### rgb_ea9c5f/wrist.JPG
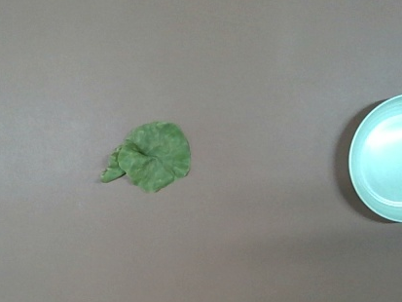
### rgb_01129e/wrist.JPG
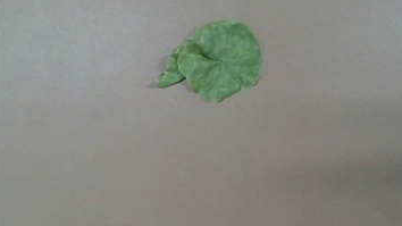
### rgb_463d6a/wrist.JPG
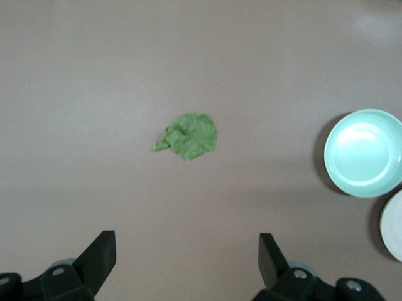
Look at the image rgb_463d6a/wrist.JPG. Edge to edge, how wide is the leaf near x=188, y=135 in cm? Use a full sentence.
For the leaf near x=188, y=135, the width is 11.8 cm.
